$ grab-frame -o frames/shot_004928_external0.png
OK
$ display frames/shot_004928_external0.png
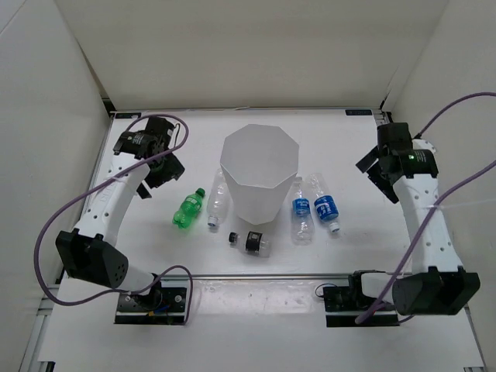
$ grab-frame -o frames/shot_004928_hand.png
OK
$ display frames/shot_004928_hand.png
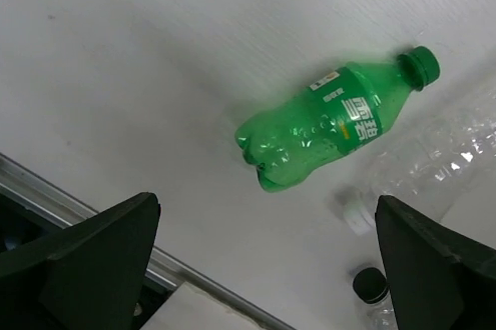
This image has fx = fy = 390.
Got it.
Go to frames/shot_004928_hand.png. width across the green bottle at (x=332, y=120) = 6 centimetres
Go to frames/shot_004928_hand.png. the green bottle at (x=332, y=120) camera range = 28 centimetres
